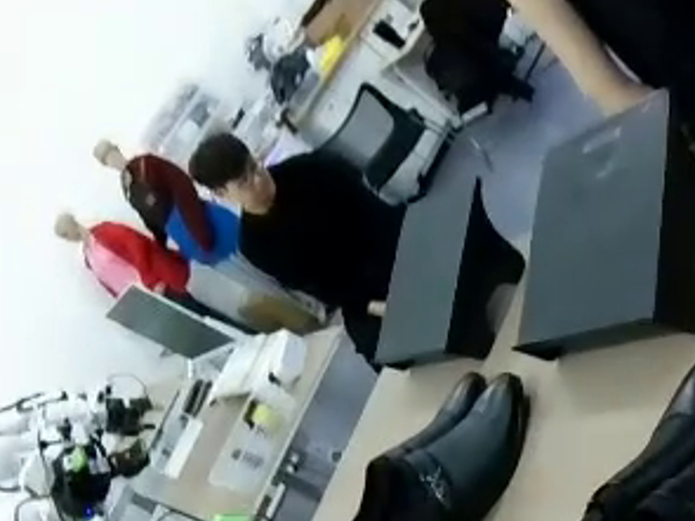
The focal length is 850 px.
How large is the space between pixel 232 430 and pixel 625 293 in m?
1.79

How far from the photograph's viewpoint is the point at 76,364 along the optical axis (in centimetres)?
516.3

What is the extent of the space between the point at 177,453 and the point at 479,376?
2309 mm

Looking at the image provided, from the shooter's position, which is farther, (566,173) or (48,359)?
(48,359)

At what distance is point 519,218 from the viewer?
3.73m

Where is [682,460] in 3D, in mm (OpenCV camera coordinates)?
(246, 149, 586)

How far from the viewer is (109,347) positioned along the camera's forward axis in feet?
17.36

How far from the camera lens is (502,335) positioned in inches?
42.19

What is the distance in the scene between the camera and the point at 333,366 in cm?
226.7

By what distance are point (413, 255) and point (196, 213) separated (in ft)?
11.98

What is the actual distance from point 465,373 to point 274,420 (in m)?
1.16

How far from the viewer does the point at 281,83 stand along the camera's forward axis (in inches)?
201.85

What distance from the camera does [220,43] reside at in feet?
19.34

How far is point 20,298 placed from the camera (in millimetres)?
5139

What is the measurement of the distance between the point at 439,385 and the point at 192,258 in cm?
386.0

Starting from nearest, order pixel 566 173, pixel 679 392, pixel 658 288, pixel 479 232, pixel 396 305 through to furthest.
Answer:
pixel 679 392 < pixel 658 288 < pixel 566 173 < pixel 479 232 < pixel 396 305

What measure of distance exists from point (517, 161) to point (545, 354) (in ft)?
10.83

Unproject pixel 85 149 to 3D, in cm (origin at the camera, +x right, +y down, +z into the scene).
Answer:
(-180.8, -75.9, 566.3)

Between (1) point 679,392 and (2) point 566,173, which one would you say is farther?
(2) point 566,173

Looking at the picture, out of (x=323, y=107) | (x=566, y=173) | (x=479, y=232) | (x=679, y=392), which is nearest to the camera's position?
(x=679, y=392)

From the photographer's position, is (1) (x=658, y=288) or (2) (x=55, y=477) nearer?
(1) (x=658, y=288)

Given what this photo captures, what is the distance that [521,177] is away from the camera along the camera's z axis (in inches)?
155.84

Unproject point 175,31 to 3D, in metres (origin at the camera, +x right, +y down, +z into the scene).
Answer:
(-1.249, -1.612, 5.855)
